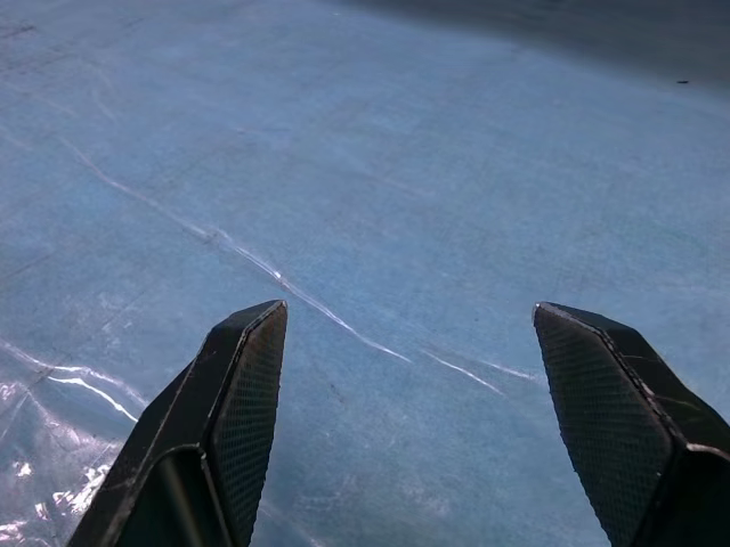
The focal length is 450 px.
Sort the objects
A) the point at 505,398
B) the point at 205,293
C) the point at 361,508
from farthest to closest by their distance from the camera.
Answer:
the point at 205,293, the point at 505,398, the point at 361,508

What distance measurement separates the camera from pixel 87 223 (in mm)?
184

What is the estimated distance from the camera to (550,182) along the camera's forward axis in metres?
0.21

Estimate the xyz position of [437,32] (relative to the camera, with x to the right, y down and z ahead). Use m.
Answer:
(0.055, -0.172, 0.314)

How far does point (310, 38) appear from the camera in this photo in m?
0.31

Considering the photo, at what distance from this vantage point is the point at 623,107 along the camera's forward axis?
0.830ft

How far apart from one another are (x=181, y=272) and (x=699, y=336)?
0.19 meters

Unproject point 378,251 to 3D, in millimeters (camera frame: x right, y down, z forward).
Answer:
(7, -9, 177)

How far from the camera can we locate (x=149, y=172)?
0.679ft

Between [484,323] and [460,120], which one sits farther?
[460,120]

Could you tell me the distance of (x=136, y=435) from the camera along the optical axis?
0.06 meters

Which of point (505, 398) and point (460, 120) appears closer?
point (505, 398)

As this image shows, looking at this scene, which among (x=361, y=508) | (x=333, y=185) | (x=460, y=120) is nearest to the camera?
(x=361, y=508)

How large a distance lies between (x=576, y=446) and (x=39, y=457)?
13.8 cm

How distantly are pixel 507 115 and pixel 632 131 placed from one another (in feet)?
0.22

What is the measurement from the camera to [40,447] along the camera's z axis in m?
0.13

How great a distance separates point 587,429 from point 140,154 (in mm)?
219

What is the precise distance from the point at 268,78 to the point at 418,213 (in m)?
0.14

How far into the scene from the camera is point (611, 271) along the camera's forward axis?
0.567 feet

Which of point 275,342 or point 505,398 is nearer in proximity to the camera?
point 275,342

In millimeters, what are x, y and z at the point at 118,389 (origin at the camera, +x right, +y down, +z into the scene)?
(-75, 35, 137)

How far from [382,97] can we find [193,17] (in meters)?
0.18

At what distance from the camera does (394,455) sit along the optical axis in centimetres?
12.6
